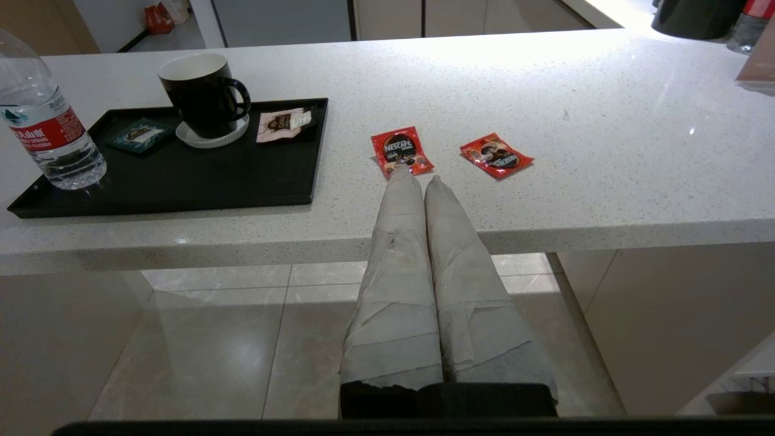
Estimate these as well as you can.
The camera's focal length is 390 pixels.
> Please estimate the real-world length of the mug at <200, 85>, taking its longest visible dimension. (in inches) Format: JSON
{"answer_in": 4.8}
> gripper aperture needed for the mug at <200, 85> in inches? Format: JSON
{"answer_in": 3.4}
